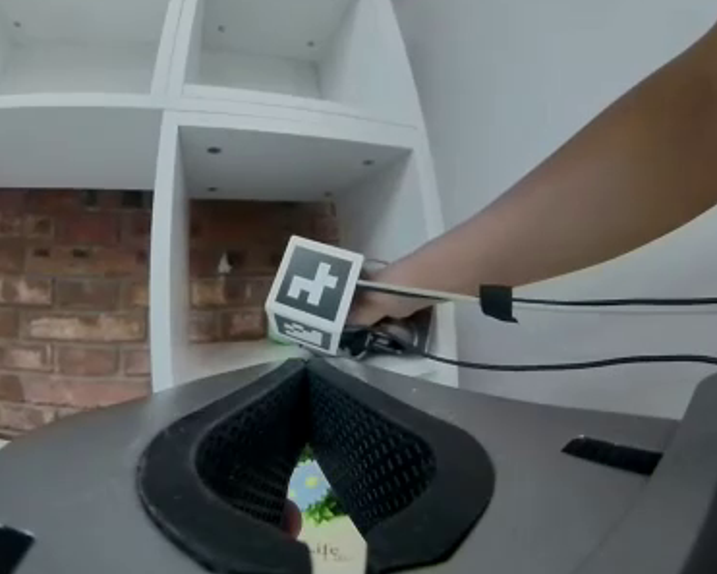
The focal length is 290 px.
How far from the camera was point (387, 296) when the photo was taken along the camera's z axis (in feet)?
0.866

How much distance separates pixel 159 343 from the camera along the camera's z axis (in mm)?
192

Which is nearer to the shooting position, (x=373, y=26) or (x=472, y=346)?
(x=373, y=26)

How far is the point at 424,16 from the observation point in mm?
628

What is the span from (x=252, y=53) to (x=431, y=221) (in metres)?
0.508

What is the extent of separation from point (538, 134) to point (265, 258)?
1.910 ft

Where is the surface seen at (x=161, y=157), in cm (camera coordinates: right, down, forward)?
(-16.1, -10.2, 18.8)

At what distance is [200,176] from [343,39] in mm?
371

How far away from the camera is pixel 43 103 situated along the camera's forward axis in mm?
129

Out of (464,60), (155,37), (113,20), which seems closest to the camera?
(113,20)

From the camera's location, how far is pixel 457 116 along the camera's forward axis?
2.110 feet

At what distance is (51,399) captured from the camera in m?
0.342

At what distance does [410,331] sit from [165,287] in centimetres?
23.7

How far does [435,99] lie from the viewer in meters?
0.683

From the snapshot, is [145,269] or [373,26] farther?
[145,269]

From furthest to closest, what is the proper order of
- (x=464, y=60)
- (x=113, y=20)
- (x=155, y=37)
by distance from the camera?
(x=464, y=60)
(x=155, y=37)
(x=113, y=20)

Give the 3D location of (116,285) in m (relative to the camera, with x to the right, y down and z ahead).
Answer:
(-0.405, 0.017, 0.400)

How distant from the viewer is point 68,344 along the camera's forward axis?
359 mm

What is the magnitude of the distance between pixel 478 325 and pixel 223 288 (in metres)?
0.569

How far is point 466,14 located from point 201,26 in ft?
2.065

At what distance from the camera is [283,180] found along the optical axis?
14.43 inches

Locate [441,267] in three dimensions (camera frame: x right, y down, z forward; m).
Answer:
(0.062, -0.013, 0.221)
